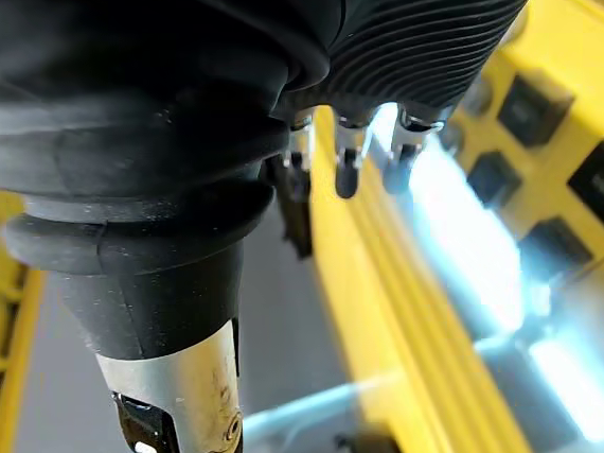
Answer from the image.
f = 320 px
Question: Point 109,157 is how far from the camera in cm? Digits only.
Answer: 5

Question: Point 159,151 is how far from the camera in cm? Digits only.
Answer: 5

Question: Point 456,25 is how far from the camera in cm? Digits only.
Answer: 8

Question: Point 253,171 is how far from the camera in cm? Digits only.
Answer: 8

